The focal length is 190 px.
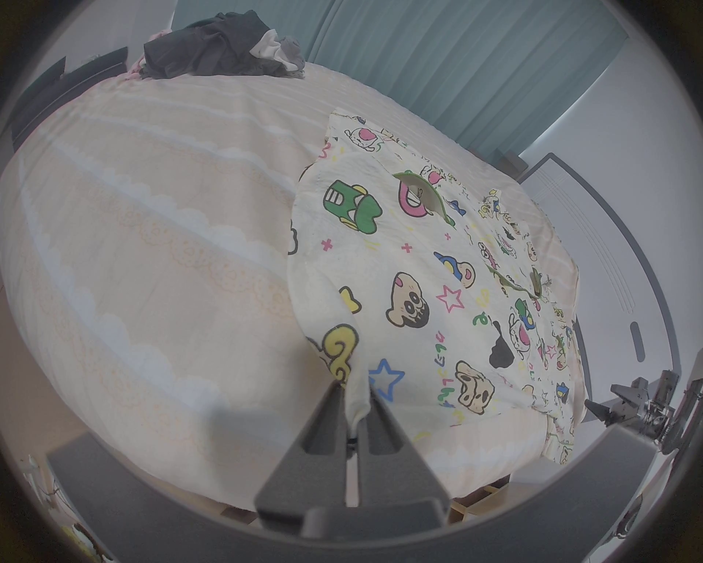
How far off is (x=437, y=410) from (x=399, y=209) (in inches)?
6.16

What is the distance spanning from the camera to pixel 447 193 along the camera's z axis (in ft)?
0.916

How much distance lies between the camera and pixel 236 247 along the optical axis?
0.318ft

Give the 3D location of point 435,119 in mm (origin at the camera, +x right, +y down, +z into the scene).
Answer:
(625, -1202, 1066)

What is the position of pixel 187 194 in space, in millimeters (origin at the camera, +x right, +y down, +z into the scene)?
(-111, -59, 97)

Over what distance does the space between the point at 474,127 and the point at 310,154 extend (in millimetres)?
1698

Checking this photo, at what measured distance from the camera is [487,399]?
0.113 m

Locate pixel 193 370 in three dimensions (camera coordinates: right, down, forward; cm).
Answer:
(-6.9, 3.9, 6.4)

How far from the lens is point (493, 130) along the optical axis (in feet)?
3.337

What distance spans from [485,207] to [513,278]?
200 millimetres

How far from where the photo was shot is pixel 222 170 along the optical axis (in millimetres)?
117

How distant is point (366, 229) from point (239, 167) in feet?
0.378

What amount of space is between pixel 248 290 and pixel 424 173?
317mm

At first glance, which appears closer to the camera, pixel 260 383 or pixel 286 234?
pixel 260 383

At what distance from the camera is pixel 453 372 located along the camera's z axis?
0.114 metres

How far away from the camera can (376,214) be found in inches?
5.78

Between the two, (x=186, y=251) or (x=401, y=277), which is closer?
(x=186, y=251)

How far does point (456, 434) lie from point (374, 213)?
0.579ft

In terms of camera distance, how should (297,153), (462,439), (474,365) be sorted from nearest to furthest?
(462,439)
(474,365)
(297,153)

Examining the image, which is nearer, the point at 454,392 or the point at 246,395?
the point at 246,395

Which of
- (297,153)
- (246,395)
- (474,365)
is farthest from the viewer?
(297,153)

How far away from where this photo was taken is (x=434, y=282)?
5.88 inches

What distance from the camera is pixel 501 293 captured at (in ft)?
0.642
